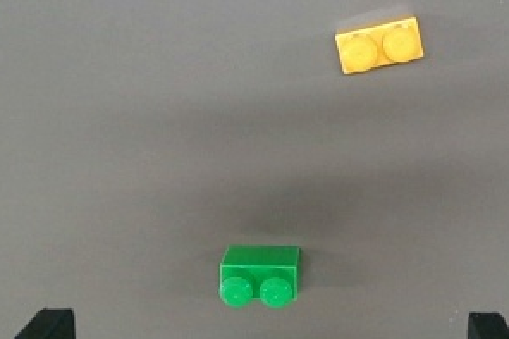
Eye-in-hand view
Query: Judging by the image, how wide do you think the green two-stud brick at (x=263, y=274) is?
Result: 6.2 centimetres
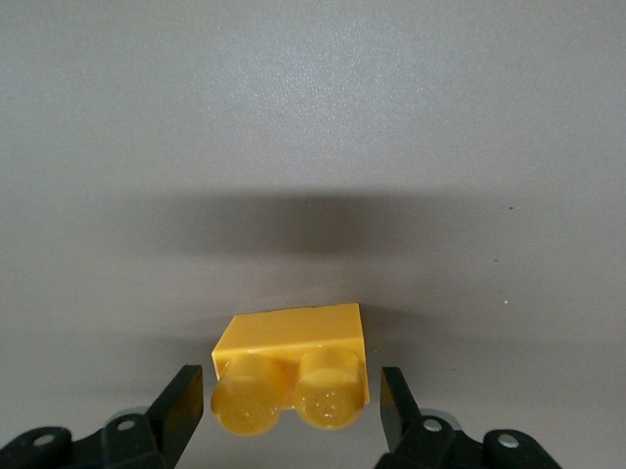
Query: Judging by the image, how wide do you think the yellow block at (x=296, y=359) is?
Result: 5.8 centimetres
